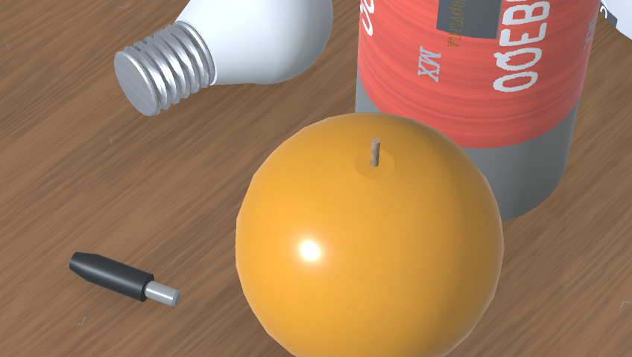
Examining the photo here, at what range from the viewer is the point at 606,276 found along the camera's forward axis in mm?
528

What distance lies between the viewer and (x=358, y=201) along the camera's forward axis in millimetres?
451

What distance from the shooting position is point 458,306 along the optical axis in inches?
18.10

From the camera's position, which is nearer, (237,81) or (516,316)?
(516,316)

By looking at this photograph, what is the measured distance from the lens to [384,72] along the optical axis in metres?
0.505

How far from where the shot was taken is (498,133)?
19.90 inches

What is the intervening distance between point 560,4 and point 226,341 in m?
0.149

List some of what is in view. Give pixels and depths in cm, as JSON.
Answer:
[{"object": "plug", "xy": [121, 278], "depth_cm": 51.3}]

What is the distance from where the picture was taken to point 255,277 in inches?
18.38

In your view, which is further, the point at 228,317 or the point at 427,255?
the point at 228,317

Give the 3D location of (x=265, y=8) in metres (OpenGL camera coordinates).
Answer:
(-0.017, 0.058, -0.545)

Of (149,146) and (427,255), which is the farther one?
(149,146)

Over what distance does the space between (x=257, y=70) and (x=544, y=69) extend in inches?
4.43

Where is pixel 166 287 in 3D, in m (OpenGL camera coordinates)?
(-0.048, -0.035, -0.513)

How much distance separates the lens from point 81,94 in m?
0.578

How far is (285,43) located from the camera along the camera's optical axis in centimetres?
55.0

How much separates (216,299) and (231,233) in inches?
1.10

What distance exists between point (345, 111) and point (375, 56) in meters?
0.070
